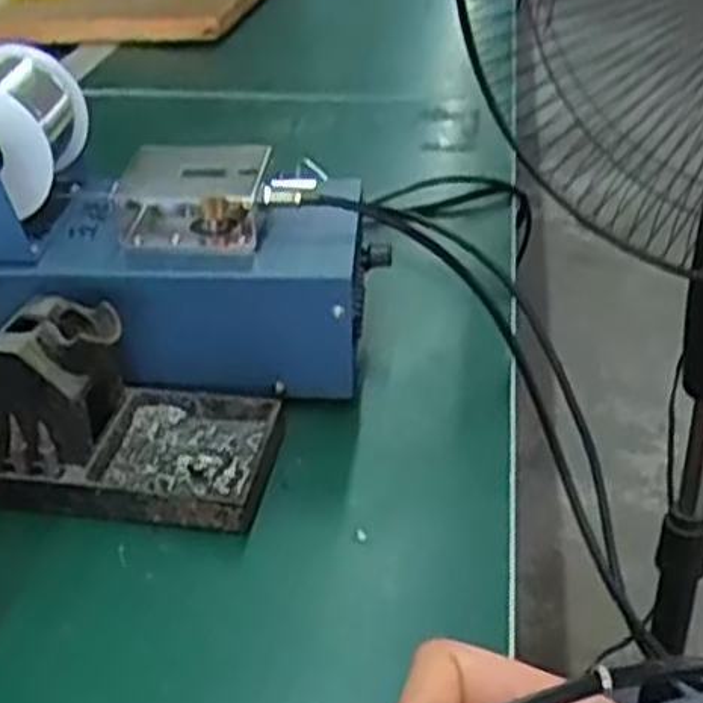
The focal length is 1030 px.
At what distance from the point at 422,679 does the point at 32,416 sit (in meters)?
0.21

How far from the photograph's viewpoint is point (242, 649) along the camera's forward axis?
358 millimetres

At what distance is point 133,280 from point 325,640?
0.19m

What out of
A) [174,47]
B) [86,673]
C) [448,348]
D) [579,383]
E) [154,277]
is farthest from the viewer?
[579,383]

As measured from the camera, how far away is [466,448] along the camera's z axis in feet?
1.51

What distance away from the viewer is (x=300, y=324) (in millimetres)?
464

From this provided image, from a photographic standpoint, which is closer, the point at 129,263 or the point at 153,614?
the point at 153,614

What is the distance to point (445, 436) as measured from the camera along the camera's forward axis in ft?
1.53

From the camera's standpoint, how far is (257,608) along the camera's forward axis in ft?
1.23

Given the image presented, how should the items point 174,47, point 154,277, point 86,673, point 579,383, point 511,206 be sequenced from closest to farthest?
point 86,673, point 154,277, point 511,206, point 174,47, point 579,383

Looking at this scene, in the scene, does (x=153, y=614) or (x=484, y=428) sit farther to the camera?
(x=484, y=428)

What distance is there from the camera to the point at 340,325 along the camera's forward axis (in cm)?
46.1

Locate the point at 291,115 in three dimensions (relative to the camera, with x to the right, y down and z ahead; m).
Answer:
(-0.049, -0.188, 0.833)

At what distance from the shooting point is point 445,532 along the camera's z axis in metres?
0.41

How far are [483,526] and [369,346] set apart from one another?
147 mm

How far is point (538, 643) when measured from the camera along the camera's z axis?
59.92 inches

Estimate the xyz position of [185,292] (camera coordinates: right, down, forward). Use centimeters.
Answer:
(-7.5, -2.6, 46.1)

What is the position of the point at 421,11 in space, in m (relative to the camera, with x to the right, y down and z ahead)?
(0.076, -0.376, 1.172)

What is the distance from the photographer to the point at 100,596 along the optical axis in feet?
1.22

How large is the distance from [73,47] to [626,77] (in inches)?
27.02

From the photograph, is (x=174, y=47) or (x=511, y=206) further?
(x=174, y=47)

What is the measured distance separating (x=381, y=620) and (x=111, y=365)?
0.538 ft

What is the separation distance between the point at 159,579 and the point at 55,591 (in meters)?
0.04
